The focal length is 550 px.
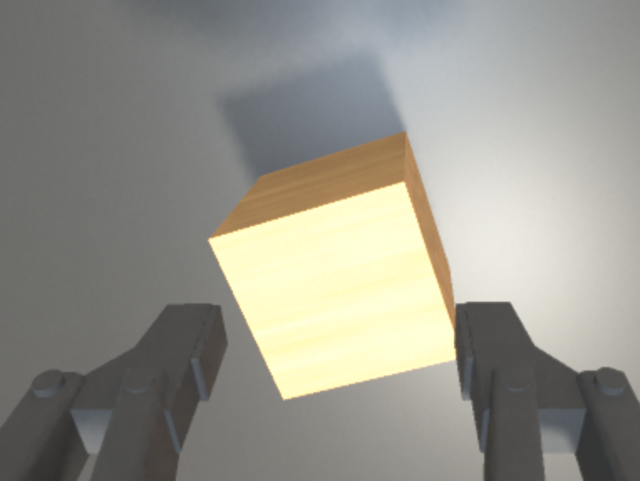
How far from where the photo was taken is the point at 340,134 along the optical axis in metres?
0.200

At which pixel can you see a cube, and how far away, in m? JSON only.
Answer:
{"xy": [340, 268], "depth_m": 0.158}

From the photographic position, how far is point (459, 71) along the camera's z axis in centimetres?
18.4

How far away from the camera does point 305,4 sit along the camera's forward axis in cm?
18.3

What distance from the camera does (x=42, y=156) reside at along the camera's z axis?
223 millimetres

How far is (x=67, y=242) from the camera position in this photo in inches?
9.35

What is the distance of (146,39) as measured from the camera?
197 millimetres

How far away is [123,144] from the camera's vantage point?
8.49 inches
